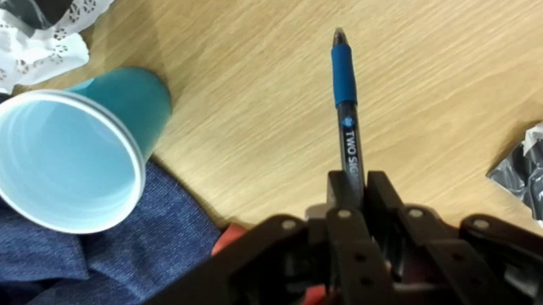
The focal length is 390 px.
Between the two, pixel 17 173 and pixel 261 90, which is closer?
pixel 17 173

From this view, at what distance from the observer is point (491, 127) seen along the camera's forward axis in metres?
0.350

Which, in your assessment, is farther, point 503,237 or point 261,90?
point 261,90

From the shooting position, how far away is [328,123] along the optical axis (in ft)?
1.180

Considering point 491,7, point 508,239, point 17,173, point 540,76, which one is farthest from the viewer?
point 540,76

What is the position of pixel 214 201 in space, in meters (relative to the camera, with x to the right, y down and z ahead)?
(-0.059, 0.050, 0.405)

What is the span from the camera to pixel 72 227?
10.48 inches

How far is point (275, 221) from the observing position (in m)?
0.121

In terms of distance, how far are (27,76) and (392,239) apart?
1.108 feet

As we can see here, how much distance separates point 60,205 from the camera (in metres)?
0.275

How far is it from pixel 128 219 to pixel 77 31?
0.190 m

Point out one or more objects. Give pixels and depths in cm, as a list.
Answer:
- crumpled wrapper (538, 172): 32.6 cm
- pen (347, 115): 17.1 cm

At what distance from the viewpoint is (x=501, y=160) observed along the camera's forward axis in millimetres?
362

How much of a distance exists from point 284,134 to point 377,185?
221 mm

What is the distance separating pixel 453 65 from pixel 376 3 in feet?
0.282

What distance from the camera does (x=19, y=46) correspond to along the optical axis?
0.328m

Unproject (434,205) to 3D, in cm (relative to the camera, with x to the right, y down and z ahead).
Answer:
(16.6, 5.4, 39.4)

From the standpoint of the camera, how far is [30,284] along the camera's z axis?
43.5 cm
